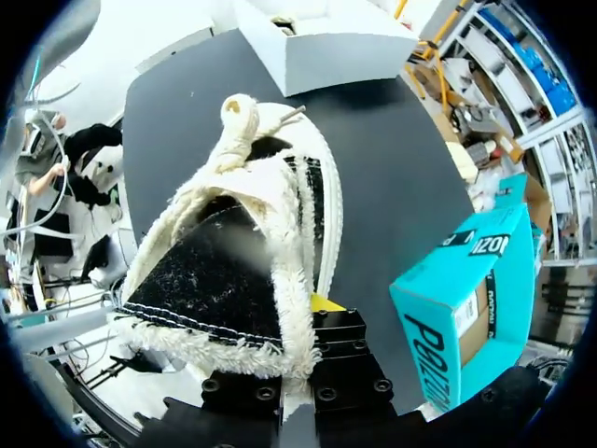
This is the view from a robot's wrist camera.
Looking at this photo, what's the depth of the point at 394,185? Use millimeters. About 318 millimeters.
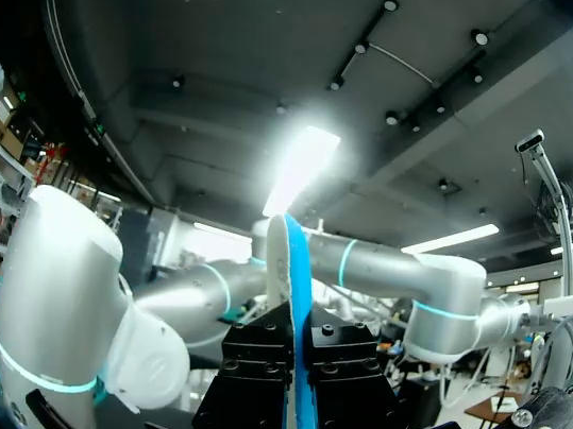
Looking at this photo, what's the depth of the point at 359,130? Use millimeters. About 1949 millimeters.
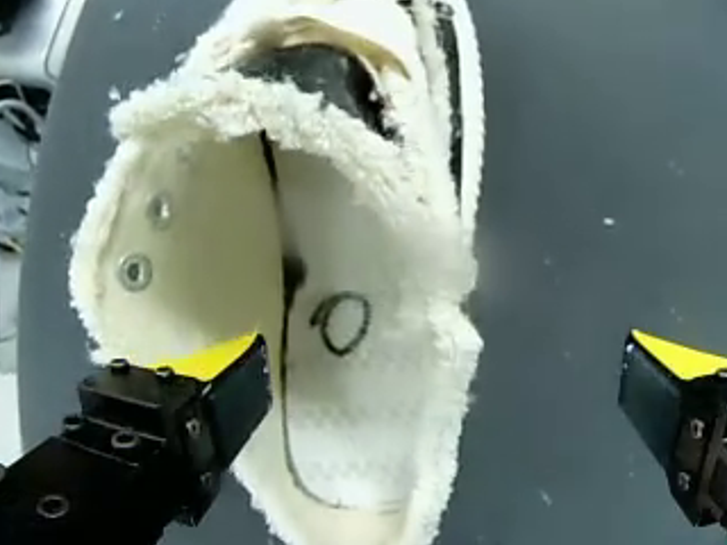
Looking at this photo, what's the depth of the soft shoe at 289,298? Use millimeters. About 186 millimeters.
